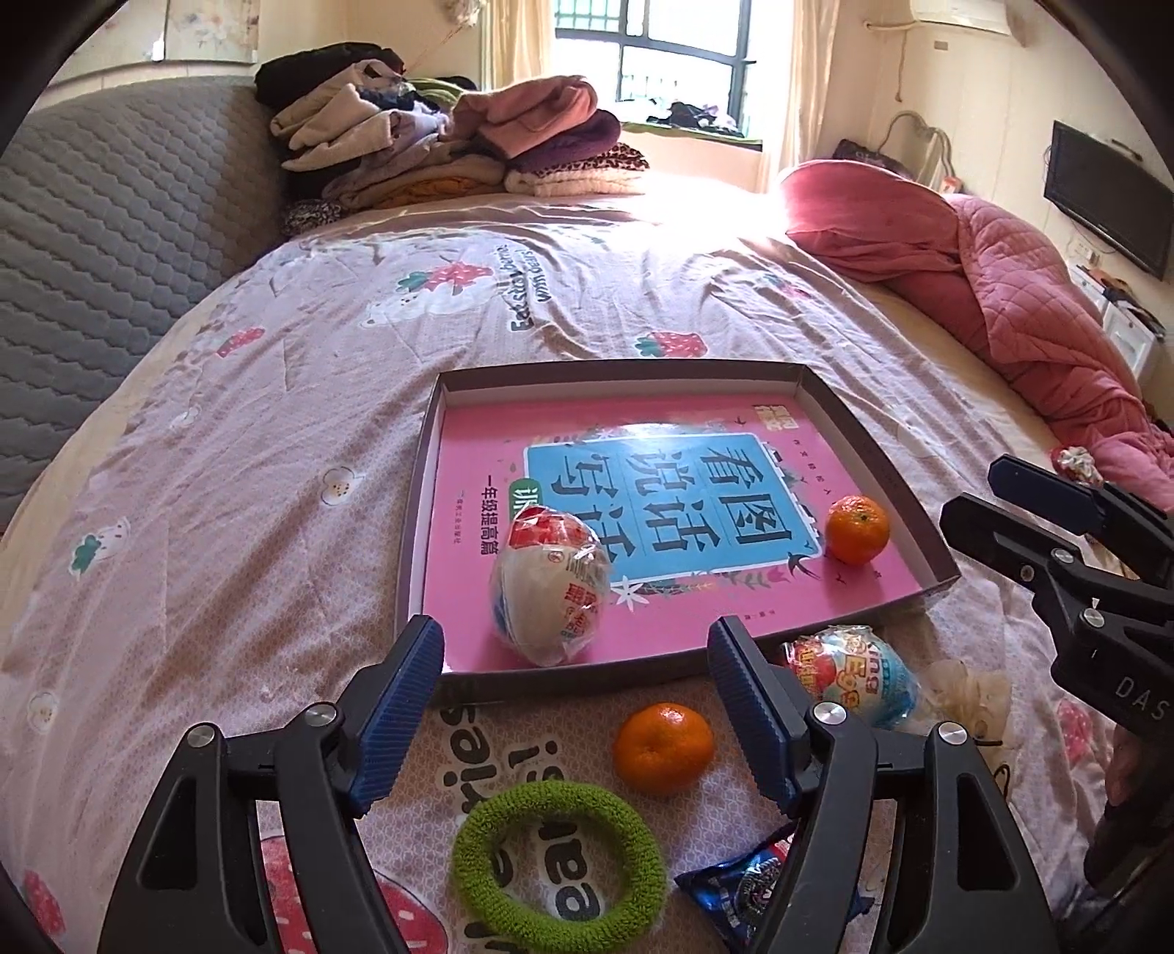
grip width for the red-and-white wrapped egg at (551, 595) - 47 mm
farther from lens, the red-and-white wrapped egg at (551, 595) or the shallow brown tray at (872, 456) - the shallow brown tray
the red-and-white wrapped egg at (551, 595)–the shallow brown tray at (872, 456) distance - 250 mm
